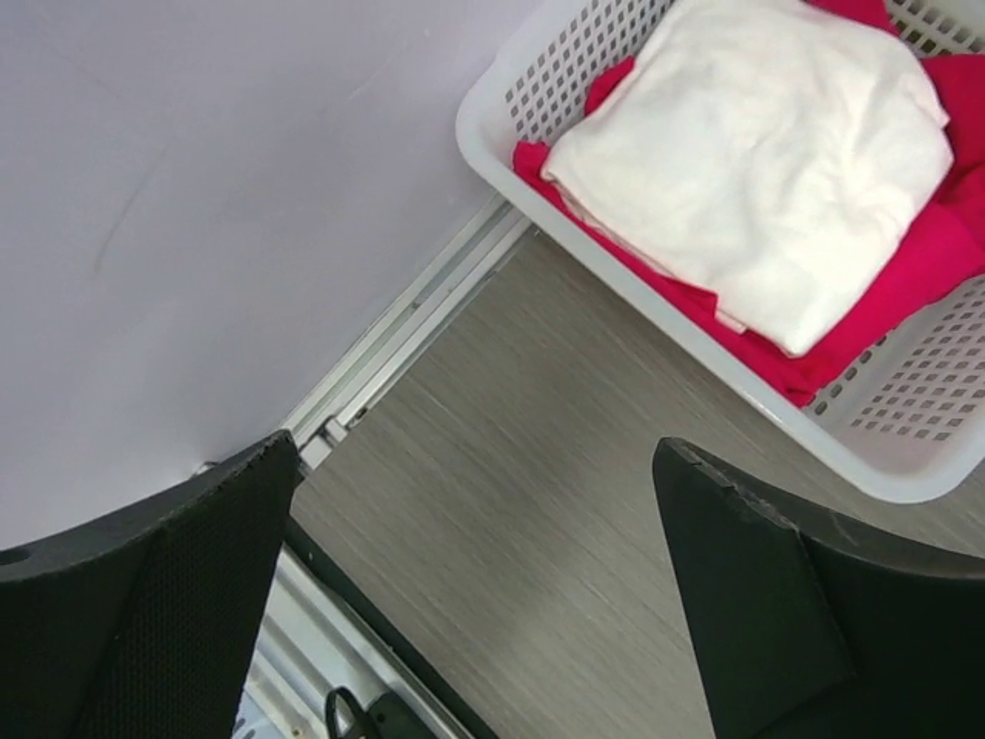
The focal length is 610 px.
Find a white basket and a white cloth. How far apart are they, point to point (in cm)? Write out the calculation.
White basket: pixel (898, 427), depth ≈ 35.1 cm
White cloth: pixel (767, 153), depth ≈ 37.8 cm
Gap across the image ≈ 18.2 cm
Depth gap = 37.8 − 35.1 = 2.7 cm
Total distance = √(gap across the image² + depth gap²) = √(18.2² + 2.7²) = 18.4 cm
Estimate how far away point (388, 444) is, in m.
0.454
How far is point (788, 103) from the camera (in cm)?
37.5
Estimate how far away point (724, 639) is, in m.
0.111
